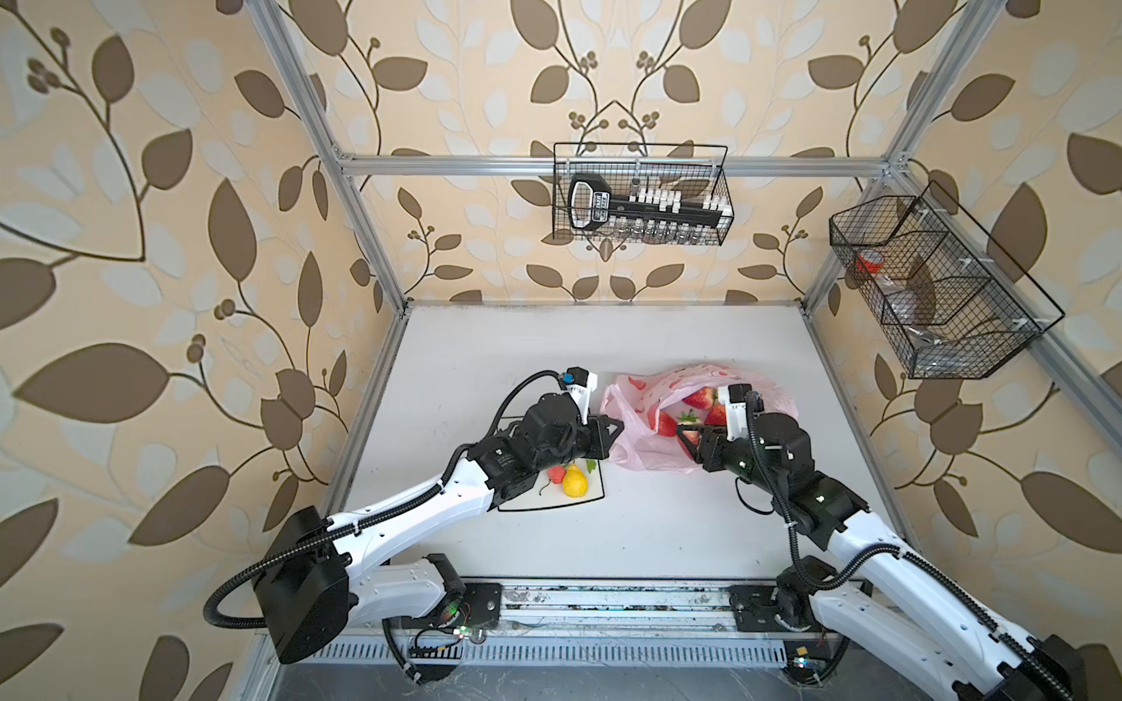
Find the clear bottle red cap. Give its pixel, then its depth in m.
(916, 313), 0.813 m
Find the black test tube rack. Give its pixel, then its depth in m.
(646, 213), 0.866 m
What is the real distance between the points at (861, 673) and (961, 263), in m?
0.698
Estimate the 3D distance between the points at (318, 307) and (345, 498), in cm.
40.7
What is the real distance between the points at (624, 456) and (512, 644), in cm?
36.4
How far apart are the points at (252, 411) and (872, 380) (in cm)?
127.2
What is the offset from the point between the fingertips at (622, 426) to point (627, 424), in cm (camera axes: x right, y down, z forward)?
0.9, -0.3, 0.9
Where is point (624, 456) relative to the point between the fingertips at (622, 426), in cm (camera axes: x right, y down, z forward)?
0.3, 5.1, -0.8
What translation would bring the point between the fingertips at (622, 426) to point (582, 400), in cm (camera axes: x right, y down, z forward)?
-7.1, -5.4, -6.5
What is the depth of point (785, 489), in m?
0.586
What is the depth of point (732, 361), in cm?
110.3
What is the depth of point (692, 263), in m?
1.164
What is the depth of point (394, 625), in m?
0.732
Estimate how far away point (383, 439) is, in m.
0.972
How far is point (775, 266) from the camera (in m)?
1.168
